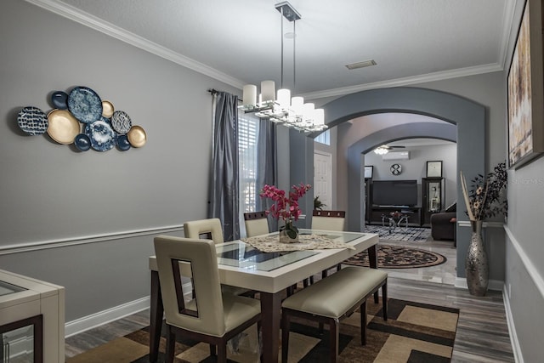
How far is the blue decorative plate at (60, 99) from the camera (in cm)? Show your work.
Endpoints: (59, 90), (59, 109)
True span ≈ 15.6 cm
Span in the image = 109 − 90 = 19 px
Focal length ≈ 340 px
Distance = focal length × true span / span in the image = 340 × 15.6 / 19 = 279.2 cm
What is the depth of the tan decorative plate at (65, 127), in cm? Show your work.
Endpoints: (64, 110), (64, 144)
True span ≈ 29.7 cm
Span in the image = 144 − 110 = 34 px
Distance = focal length × true span / span in the image = 340 × 29.7 / 34 = 297.0 cm
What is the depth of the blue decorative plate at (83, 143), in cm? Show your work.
Endpoints: (81, 133), (81, 151)
True span ≈ 16.4 cm
Span in the image = 151 − 133 = 18 px
Distance = focal length × true span / span in the image = 340 × 16.4 / 18 = 309.8 cm
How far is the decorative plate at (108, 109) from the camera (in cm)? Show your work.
Endpoints: (107, 100), (107, 118)
True span ≈ 16.8 cm
Span in the image = 118 − 100 = 18 px
Distance = focal length × true span / span in the image = 340 × 16.8 / 18 = 317.3 cm
